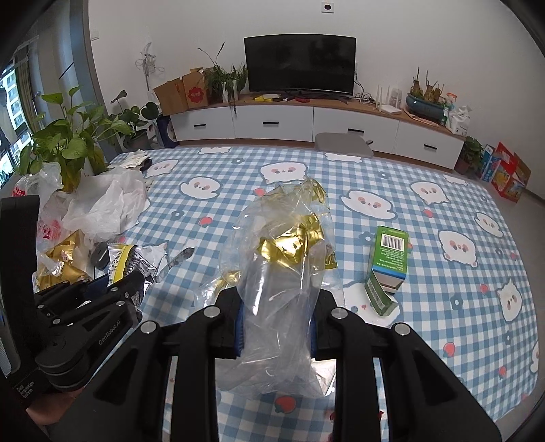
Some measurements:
Is the green carton at pixel [388, 261] or is the long white cabinet at pixel [306, 119] the farther one from the camera?
The long white cabinet
the depth at the dark television at pixel [300, 64]? In cm, please.
108.5 centimeters
Q: distance between the long white cabinet at pixel [306, 119] and the green carton at pixel [388, 261]? In cm, please.
124.8 centimeters
What's the range from the camera to the point at [421, 239]? In cm, please.
30.2 centimeters
Answer this for the image: the point at [206, 83] closer to the camera than the point at [198, 113]?
Yes
Let me know the depth of the point at [171, 56]. In cm, please.
119.1 centimeters
If I'm looking through this camera, how far away is the point at [272, 76]? In cm, please.
118.2 centimeters
